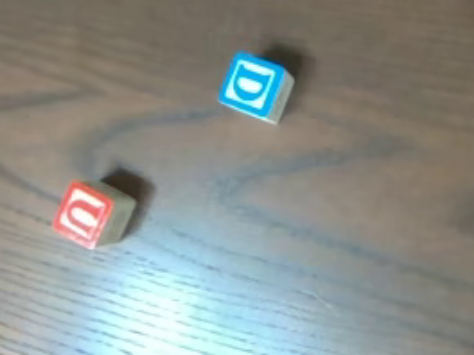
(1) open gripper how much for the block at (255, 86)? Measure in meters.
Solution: I'd put it at 0.035 meters.
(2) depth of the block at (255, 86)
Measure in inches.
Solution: I'd estimate 12.4 inches.
